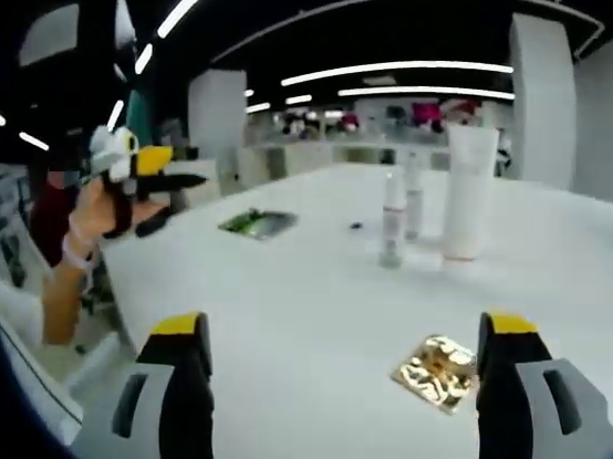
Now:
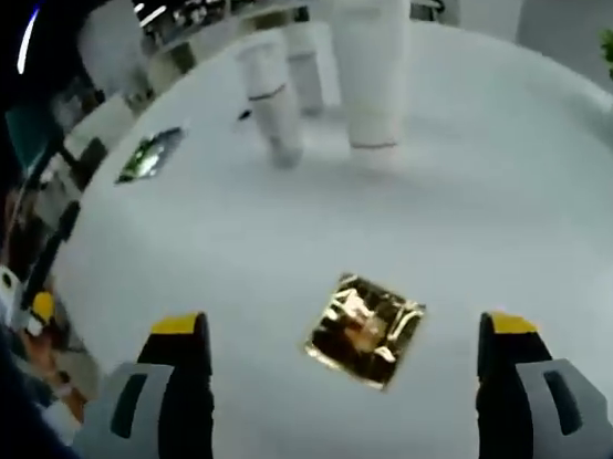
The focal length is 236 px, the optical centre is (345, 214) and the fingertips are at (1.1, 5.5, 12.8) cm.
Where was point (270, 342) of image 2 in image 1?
[362, 370]
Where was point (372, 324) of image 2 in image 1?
[448, 367]
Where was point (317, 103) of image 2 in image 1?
[417, 229]
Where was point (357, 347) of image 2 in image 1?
[435, 382]
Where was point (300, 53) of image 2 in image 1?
[412, 189]
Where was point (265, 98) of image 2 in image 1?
[394, 212]
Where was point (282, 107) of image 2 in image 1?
[401, 223]
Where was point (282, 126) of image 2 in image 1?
[399, 236]
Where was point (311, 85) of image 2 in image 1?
[415, 215]
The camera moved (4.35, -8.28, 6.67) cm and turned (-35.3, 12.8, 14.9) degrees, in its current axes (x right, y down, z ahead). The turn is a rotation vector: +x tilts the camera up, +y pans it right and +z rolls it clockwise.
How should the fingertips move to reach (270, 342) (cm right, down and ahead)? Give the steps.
Match in image 1: (362, 370)
Lens distortion: noticeable, but triangulation still works here
With the camera's turn undone = (362, 370) rotated by (35.3, -12.8, -14.9) degrees = (325, 206)
Parallax in y = 206 - 342 = -136 px
Pixels from centre = 206 - 214 = -8 px
Depth = (focal length * move down - pixels from centre * move ahead) / parallax = (236 * (-8.28) - (-8) * 6.67) / (-136) = (-1954.08 - (-53.36)) / (-136) = -1900.72 / (-136) = 14.0 cm
Right of the camera: about -5.2 cm
Down from the camera: about 8.9 cm
From the fingertips = (right, down, depth) - fingertips = (-5.2, 8.9, 14.0) - (1.1, 5.5, 12.8) = (-6.3, 3.4, 1.2) cm
Is that point where the fingertips would close? no
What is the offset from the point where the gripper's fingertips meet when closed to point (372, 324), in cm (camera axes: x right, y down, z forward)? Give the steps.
Match in image 1: (448, 367)
Lens distortion: too large to triangulate
Estimated depth: about 14.6 cm
Right of the camera: about 1.8 cm
Down from the camera: about 7.5 cm
From the fingertips = (right, down, depth) - fingertips = (1.8, 7.5, 14.6) - (1.1, 5.5, 12.8) = (0.7, 2.0, 1.8) cm
Is that point where the fingertips would close? no
